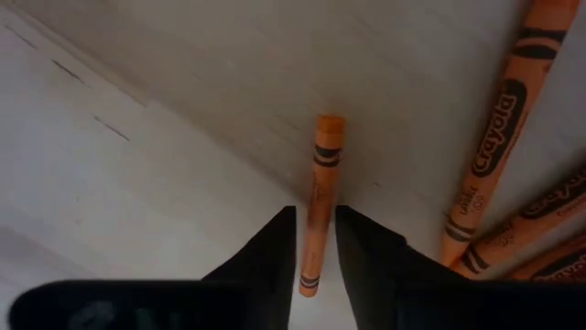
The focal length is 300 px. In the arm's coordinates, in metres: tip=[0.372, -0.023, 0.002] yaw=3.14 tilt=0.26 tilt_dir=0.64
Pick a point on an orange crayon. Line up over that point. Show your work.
Orange crayon: pixel (318, 196)
Spot straight below the gripper: (322, 219)
Error right in the image ≈ -0.002 m
Error up in the image ≈ 0.011 m
Image right, in the arm's axes = (cos(yaw), sin(yaw)) = (cos(3.14), sin(3.14)) = (-1.000, 0.002)
Image up, in the arm's axes = (-sin(yaw), cos(yaw)) = (-0.002, -1.000)
Move = error right × image right + error up × image up = -0.002 × (-1.000, 0.002) + 0.011 × (-0.002, -1.000) = (0.002, -0.011) m
Goal = tip + move = (0.372, -0.023) + (0.002, -0.011) = (0.374, -0.034) m
Distance to move = √(0.002² + (-0.011)²) = 0.011 m
Lined up to begin with (within 0.02 m)? 0.011 < 0.02, so yes
